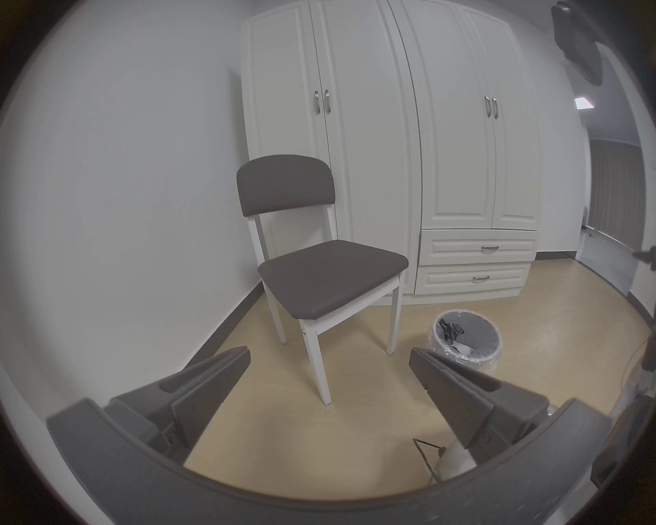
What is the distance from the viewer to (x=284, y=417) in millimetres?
472

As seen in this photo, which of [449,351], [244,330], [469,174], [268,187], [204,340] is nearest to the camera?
[449,351]

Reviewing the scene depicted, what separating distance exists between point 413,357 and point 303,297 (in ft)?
0.997

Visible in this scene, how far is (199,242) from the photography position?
28.44 inches

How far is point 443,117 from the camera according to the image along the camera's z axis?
0.537 metres

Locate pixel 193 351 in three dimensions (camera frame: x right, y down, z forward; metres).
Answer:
(-0.601, 0.397, 0.625)

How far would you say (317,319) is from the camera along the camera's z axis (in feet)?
1.196

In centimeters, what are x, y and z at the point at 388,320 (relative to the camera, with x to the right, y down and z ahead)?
(31.9, 29.9, 87.2)

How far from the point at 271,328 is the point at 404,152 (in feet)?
3.507

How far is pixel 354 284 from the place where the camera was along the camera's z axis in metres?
0.402

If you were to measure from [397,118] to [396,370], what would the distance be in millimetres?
1030

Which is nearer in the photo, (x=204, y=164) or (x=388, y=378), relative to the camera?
(x=388, y=378)

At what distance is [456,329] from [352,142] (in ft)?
2.701

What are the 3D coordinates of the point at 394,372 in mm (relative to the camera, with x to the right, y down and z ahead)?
(258, 424, 595)

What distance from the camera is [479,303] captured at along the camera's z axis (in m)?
0.839

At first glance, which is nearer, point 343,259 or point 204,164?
point 343,259

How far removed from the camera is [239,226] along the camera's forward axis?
3.327 feet

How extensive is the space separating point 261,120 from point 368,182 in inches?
23.39

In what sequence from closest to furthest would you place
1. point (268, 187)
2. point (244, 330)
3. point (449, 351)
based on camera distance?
point (449, 351), point (268, 187), point (244, 330)

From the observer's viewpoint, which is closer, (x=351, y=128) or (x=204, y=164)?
(x=351, y=128)

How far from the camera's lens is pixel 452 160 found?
2.001 ft

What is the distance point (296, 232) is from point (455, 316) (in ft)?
2.554

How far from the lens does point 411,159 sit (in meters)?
0.649
